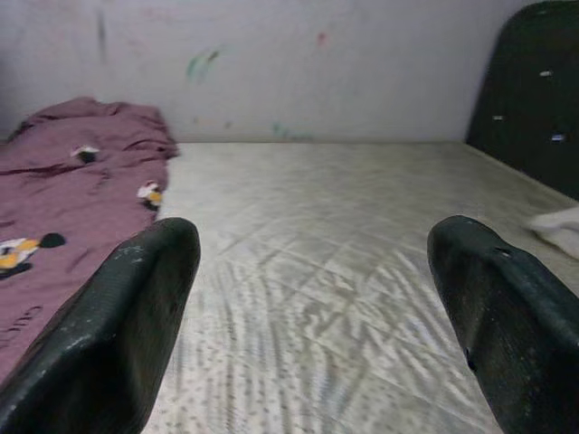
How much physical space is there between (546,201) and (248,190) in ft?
2.971

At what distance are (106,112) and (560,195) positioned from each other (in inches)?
58.16

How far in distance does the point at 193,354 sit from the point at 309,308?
0.208m

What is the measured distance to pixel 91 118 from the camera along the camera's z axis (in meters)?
1.141

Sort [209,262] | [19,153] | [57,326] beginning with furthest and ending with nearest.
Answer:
1. [19,153]
2. [209,262]
3. [57,326]

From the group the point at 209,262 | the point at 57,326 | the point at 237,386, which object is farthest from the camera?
the point at 209,262

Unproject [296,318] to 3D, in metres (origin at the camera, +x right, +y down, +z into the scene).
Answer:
(0.006, 0.171, 0.619)

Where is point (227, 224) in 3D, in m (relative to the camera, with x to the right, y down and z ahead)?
(-0.153, 0.017, 0.863)

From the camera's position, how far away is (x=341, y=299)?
66.7 centimetres

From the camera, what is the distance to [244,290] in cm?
67.1

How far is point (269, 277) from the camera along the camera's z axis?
0.709 metres

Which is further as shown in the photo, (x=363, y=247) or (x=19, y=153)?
(x=19, y=153)

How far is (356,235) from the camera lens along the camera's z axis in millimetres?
860

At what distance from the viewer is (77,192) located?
35.19 inches

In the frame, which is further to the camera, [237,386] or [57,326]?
[237,386]

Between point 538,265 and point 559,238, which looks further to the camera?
point 559,238

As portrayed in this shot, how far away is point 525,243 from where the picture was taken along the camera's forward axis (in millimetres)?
892

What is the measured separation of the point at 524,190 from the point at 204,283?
3.494 feet

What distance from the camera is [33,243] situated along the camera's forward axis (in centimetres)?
72.0

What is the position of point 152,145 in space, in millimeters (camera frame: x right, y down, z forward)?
(-429, -222, 1121)

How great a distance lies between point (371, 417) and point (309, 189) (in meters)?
0.678

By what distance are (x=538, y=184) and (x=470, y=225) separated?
138.2 centimetres

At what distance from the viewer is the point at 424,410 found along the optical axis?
0.488m
